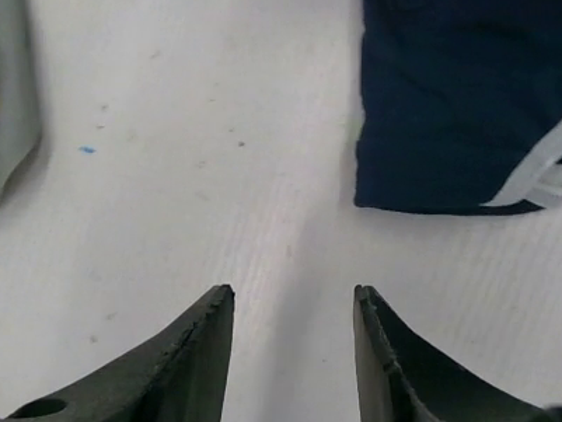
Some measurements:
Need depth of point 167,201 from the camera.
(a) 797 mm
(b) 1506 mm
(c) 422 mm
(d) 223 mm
(d) 223 mm

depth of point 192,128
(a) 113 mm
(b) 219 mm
(b) 219 mm

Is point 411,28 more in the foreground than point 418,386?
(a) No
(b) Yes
(a) No

